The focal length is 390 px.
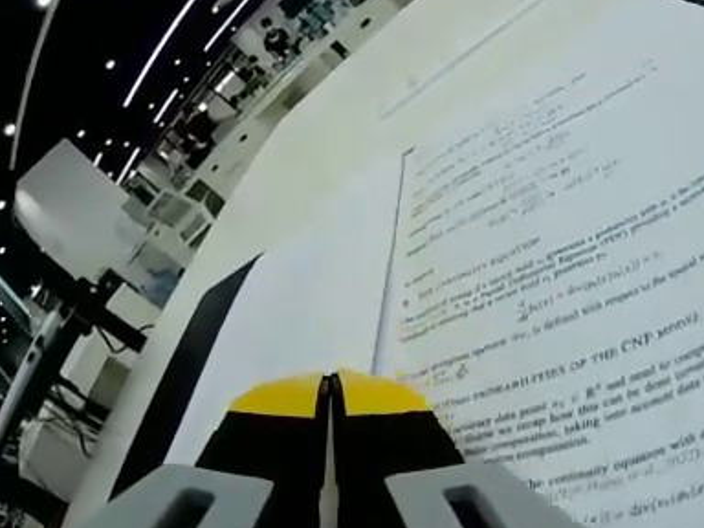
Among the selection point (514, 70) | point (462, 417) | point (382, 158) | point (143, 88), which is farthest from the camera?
point (143, 88)

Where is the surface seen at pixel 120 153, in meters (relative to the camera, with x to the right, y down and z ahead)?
(-3.325, -1.510, 4.682)

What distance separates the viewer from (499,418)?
0.310ft

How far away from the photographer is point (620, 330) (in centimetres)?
8.1

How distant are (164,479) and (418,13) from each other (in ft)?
2.519

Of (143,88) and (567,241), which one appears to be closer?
(567,241)

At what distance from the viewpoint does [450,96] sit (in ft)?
0.893

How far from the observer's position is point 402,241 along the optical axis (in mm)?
188

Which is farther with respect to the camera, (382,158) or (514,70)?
(382,158)

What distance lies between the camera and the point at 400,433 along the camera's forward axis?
3.23 inches

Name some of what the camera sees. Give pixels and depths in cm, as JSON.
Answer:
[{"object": "white paper page", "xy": [638, 312], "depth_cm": 7.9}]

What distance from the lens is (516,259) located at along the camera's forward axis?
0.125m

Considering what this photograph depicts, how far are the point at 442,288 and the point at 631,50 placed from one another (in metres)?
0.145

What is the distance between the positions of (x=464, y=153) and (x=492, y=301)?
9.9cm

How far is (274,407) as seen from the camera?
0.091 m

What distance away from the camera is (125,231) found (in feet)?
12.747

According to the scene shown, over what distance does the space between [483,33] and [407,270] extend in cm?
26.9

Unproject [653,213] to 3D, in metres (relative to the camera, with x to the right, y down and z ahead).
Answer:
(0.089, -0.011, 0.088)
